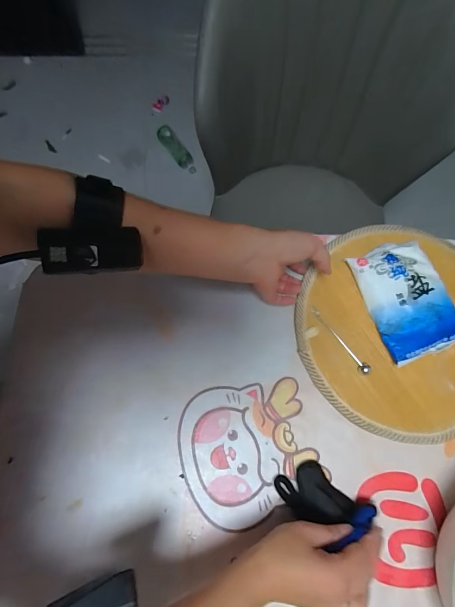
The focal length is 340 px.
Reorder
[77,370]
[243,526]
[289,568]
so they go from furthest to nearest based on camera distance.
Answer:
[77,370], [243,526], [289,568]

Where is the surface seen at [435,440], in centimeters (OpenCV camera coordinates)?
(25.6, 17.1, 40.1)

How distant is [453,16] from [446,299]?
0.50 meters

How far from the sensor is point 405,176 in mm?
746

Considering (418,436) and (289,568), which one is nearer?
(289,568)

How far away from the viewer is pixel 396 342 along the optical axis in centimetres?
41.3

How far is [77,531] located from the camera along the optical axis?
378 millimetres

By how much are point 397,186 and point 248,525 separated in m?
0.75

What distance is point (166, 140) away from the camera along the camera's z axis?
1297 mm

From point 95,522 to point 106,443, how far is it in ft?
0.28

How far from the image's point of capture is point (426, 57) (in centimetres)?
62.9

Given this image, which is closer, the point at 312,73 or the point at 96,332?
the point at 96,332

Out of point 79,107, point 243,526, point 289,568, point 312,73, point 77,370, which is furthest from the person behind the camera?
point 79,107

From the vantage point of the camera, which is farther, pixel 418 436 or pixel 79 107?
pixel 79 107

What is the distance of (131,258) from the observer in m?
0.25

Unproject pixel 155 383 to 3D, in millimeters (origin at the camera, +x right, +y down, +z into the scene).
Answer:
(-91, 105, 426)

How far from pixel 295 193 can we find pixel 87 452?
2.427 feet

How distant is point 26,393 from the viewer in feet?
1.37

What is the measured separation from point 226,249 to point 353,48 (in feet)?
2.16

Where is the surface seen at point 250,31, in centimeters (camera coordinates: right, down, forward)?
(4.8, -54.3, 70.6)

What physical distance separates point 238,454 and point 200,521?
85 millimetres

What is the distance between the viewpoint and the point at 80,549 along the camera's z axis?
0.37m

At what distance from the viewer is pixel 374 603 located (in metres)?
0.35
